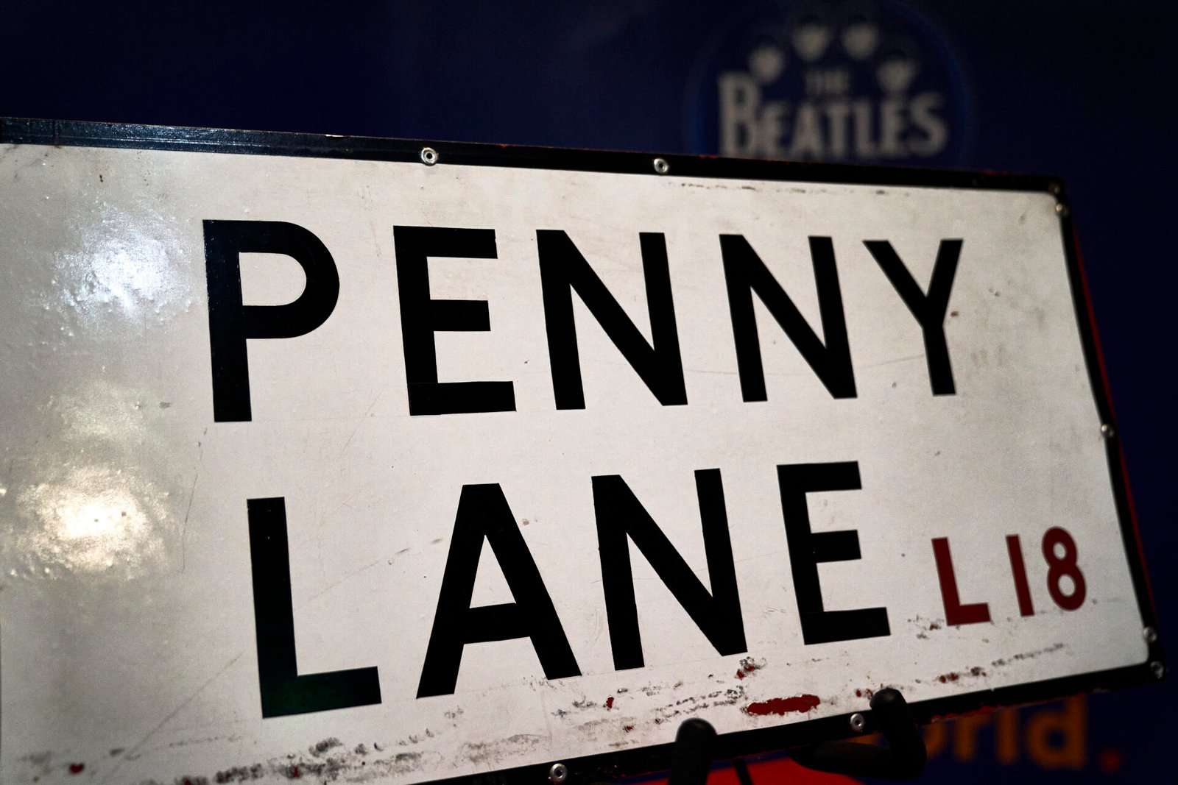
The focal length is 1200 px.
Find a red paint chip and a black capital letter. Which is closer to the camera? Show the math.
Red paint chip: at (783, 705), depth ≈ 58.5 cm
Black capital letter: at (282, 629), depth ≈ 52.6 cm
Depths: 52.6 < 58.5
Closer: black capital letter
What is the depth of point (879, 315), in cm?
65.9
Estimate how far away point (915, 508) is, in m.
0.631
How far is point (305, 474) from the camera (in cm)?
54.3
